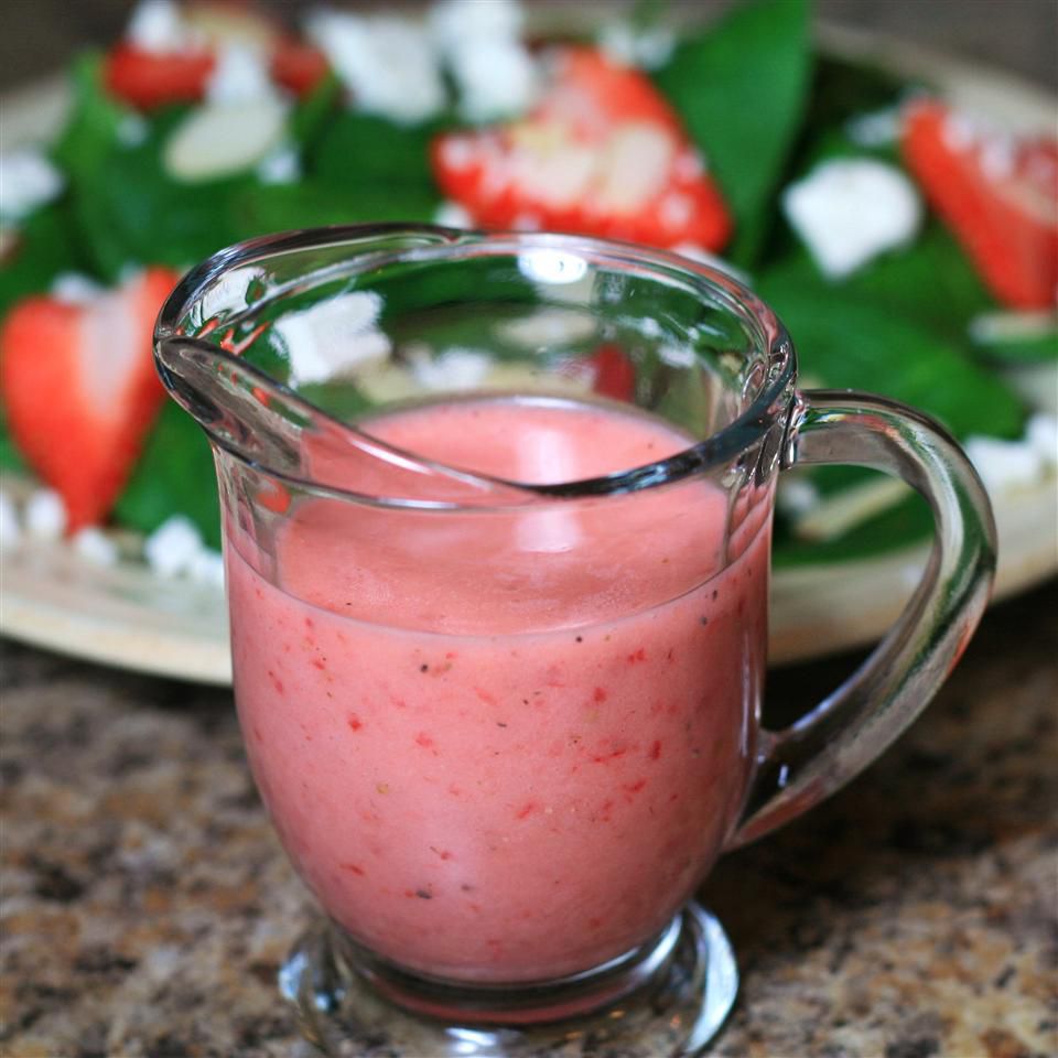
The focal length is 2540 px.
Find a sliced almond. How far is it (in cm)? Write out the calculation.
Position in the image: (224, 139)
Opposite edges: (164, 164), (285, 114)
Size in the image = √((285 − 164)² + (164 − 114)²) = 131 px
Real size ≈ 1.9 cm
Distance from the camera = focal length × real size ÷ size in the image = 2540 × 1.9 ÷ 131 = 36.8 cm
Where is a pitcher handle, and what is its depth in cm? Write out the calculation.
Position in the image: (914, 632)
Opposite edges: (788, 820), (927, 420)
Size in the image = √((927 − 788)² + (820 − 420)²) = 423 px
Real size ≈ 4.0 cm
Distance from the camera = focal length × real size ÷ size in the image = 2540 × 4.0 ÷ 423 = 24.0 cm
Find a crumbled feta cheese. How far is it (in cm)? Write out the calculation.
Position in the image: (852, 213)
Opposite edges: (789, 222), (920, 202)
Size in the image = √((920 − 789)² + (222 − 202)²) = 133 px
Real size ≈ 1.8 cm
Distance from the camera = focal length × real size ÷ size in the image = 2540 × 1.8 ÷ 133 = 34.4 cm
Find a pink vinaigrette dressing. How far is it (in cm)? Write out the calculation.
Position in the image: (505, 698)
Opposite edges: (399, 962), (628, 411)
Size in the image = √((628 − 399)² + (962 − 411)²) = 597 px
Real size ≈ 5.4 cm
Distance from the camera = focal length × real size ÷ size in the image = 2540 × 5.4 ÷ 597 = 23.0 cm
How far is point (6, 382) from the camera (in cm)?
32.5
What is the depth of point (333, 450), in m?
0.222
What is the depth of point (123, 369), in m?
0.321
